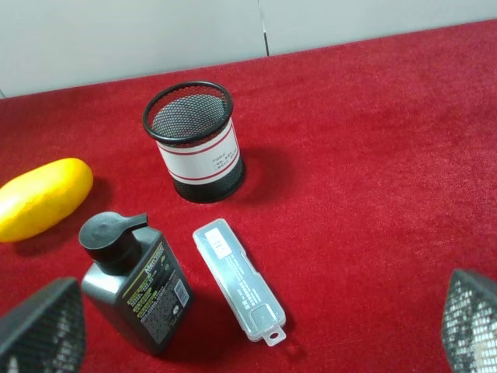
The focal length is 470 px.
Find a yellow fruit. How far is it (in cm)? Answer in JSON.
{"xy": [42, 196], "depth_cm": 47.9}
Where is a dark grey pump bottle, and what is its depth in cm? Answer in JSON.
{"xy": [135, 281], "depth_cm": 34.0}
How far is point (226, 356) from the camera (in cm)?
39.2
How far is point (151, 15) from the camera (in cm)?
63.4
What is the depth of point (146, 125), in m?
0.451
